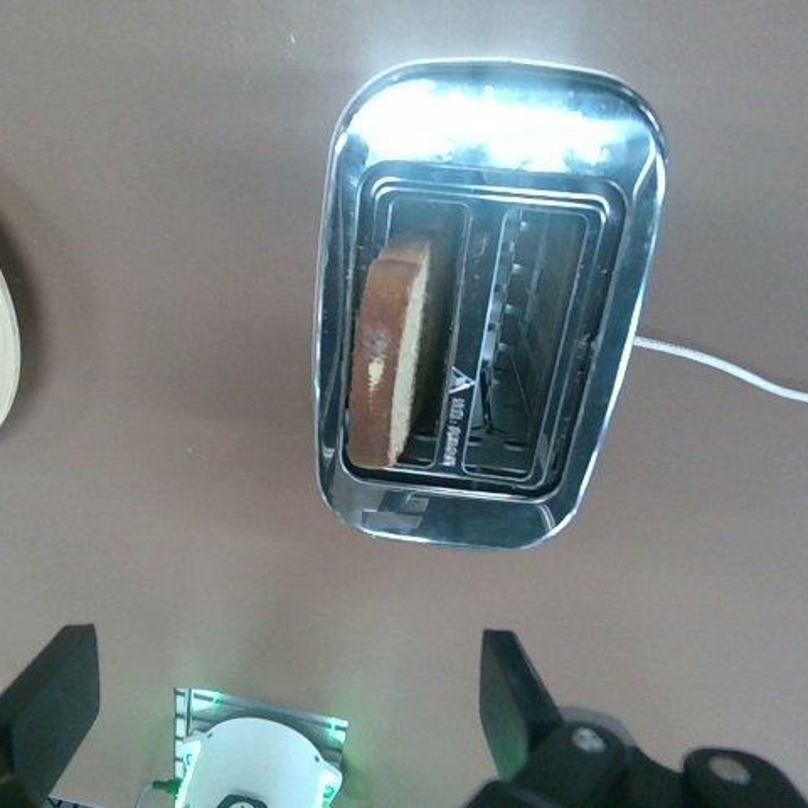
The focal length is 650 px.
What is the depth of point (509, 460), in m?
0.360
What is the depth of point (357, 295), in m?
0.321
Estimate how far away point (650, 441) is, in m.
0.523
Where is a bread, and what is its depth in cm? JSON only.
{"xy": [396, 302], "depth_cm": 26.9}
